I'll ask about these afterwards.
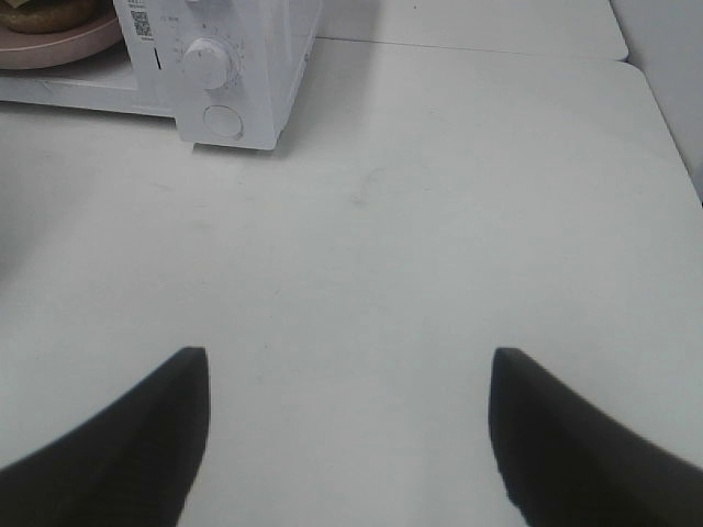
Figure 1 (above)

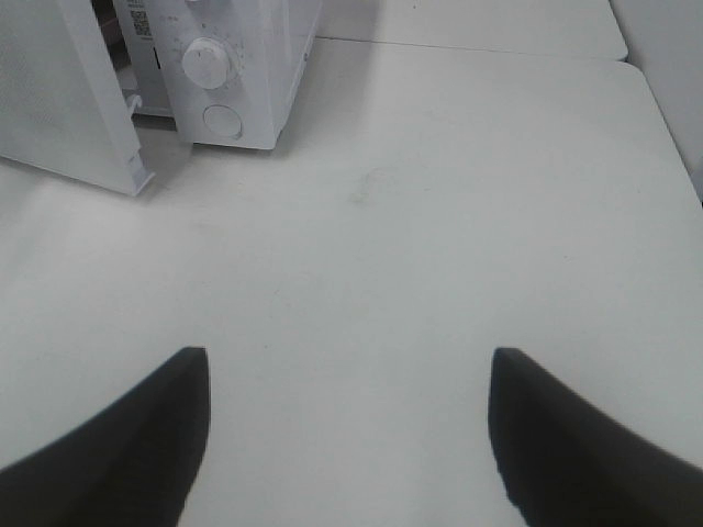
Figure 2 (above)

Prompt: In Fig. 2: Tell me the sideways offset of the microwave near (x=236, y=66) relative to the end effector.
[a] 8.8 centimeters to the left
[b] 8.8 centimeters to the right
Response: a

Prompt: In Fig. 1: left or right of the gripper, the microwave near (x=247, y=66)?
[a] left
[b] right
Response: a

